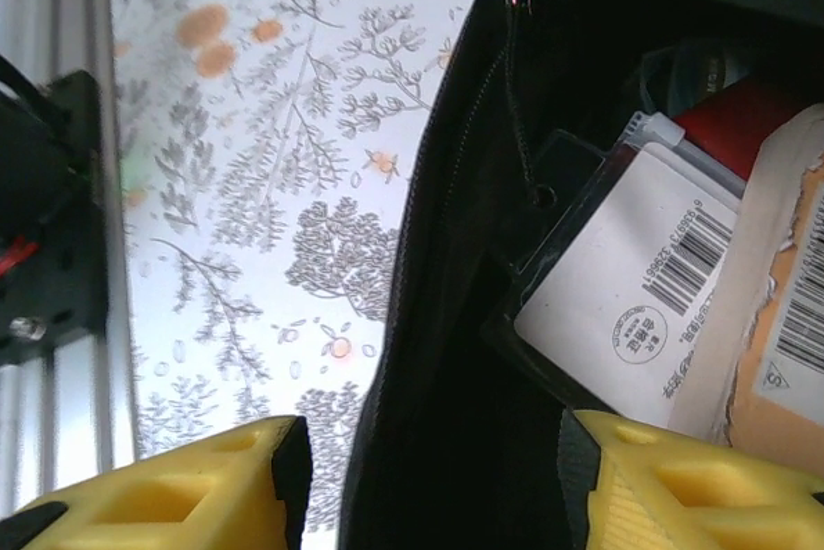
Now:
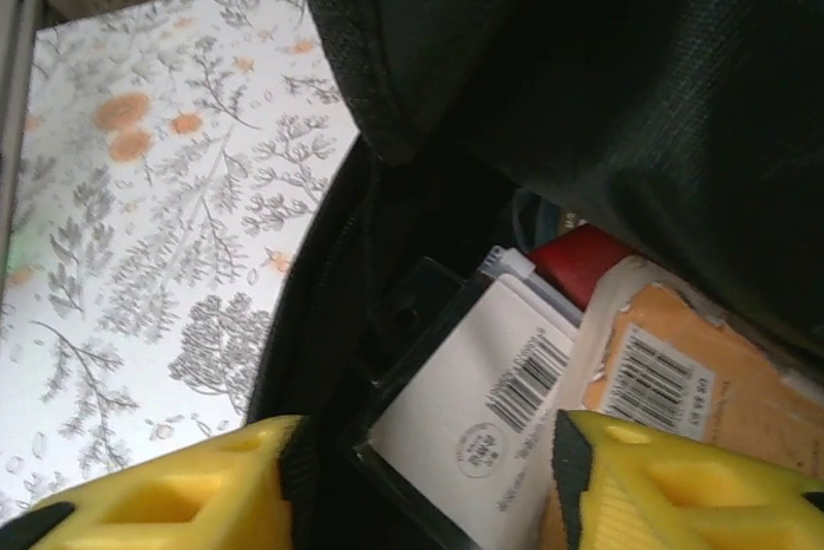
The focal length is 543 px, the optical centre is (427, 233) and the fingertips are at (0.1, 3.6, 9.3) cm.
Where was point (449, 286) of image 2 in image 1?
[589, 159]
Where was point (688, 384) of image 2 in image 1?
out of view
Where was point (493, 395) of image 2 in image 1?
[650, 275]
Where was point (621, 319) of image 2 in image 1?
[810, 178]
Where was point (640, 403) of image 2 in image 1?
out of view
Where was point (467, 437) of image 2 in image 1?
[623, 321]
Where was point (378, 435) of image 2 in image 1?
[524, 323]
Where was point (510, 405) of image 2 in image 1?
[669, 285]
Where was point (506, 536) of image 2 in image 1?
[674, 423]
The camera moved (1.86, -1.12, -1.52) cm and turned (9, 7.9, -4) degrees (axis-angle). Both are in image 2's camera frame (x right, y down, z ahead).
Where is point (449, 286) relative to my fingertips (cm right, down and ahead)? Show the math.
Match in image 1: (589, 159)
Lens distortion: small
With the camera's turn undone = (589, 159) rotated by (-9, -7.9, 4) degrees = (511, 254)
Shift in x = 511 − 449 = 62 px
Pixels from centre = 511 − 427 = 84 px
Depth = (focal length × move right − pixels from centre × move ahead) ÷ shift = (543 × 1.86 − 84 × (-1.52)) ÷ 62 = (1009.98 − (-127.68)) ÷ 62 = 1137.66 ÷ 62 = 18.3 cm
Right of the camera = (x − centre x) × depth ÷ focal length = (449 − 427) × 18.3 ÷ 543 = 0.7 cm
Down from the camera = (y − centre y) × depth ÷ focal length = (286 − 233) × 18.3 ÷ 543 = 1.8 cm
From the fingertips = (right, down, depth) − fingertips = (0.7, 1.8, 18.3) − (0.1, 3.6, 9.3) = (0.6, -1.8, 9.0) cm
If I closed now, would that point be between the fingertips? no
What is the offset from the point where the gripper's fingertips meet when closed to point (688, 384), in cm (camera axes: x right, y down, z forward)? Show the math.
Match in image 1: out of view, so can't triangulate
Depth ≈ 15.7 cm
Right of the camera = (x − centre x) × depth ÷ focal length = (688 − 427) × 15.7 ÷ 543 = 7.5 cm
Down from the camera = (y − centre y) × depth ÷ focal length = (384 − 233) × 15.7 ÷ 543 = 4.4 cm
From the fingertips = (right, down, depth) − fingertips = (7.5, 4.4, 15.7) − (0.1, 3.6, 9.3) = (7.4, 0.8, 6.4) cm
If I closed now, would that point be between the fingertips? no
